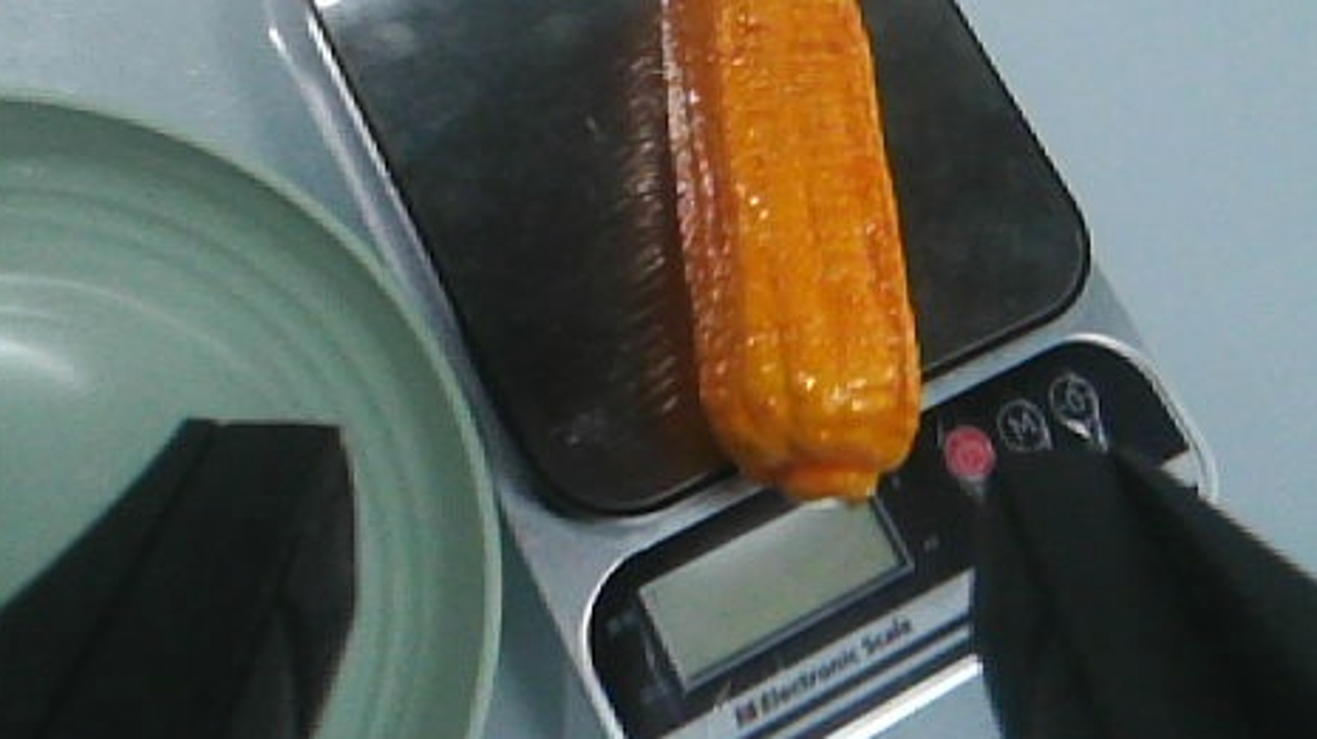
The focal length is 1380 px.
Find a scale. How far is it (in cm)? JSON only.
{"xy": [751, 629], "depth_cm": 27.3}
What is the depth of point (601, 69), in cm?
29.5
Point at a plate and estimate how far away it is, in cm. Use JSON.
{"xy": [26, 281], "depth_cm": 28.0}
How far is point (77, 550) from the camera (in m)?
0.092
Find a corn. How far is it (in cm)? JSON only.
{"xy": [788, 219], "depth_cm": 25.0}
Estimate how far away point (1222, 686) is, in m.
0.084
